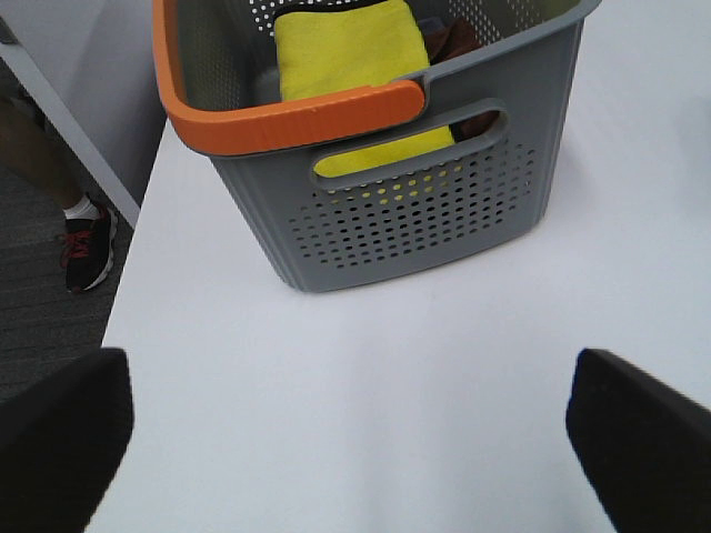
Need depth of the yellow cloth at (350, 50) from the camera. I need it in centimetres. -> About 49.9cm
